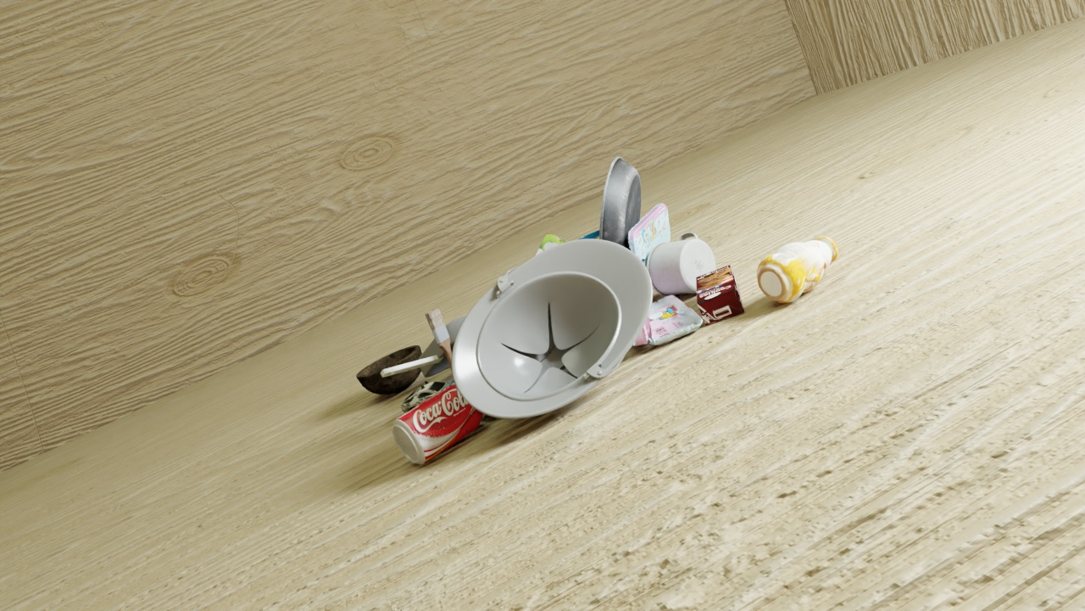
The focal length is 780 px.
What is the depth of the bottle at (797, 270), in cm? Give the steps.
Edges: (761, 290), (836, 243)
Actual size: about 10.9 cm
Size in pixels = sqrt((836 - 761)^2 + (290 - 243)^2) = 89 px
Distance = focal length * actual size / size in pixels = 780 * 10.9 / 89 = 95.5 cm
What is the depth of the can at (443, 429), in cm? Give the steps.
Edges: (399, 449), (468, 403)
Actual size: about 10.2 cm
Size in pixels = sqrt((468 - 399)^2 + (449 - 403)^2) = 83 px
Distance = focal length * actual size / size in pixels = 780 * 10.2 / 83 = 95.9 cm
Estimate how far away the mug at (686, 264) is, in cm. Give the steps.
Edges: (647, 264), (716, 264)
Actual size: about 10.4 cm
Size in pixels = 716 - 647 = 69 px
Distance = focal length * actual size / size in pixels = 780 * 10.4 / 69 = 117.6 cm
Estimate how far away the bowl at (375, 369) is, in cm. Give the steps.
Edges: (358, 381), (421, 350)
Actual size: about 12.3 cm
Size in pixels = sqrt((421 - 358)^2 + (381 - 350)^2) = 70 px
Distance = focal length * actual size / size in pixels = 780 * 12.3 / 70 = 137.1 cm
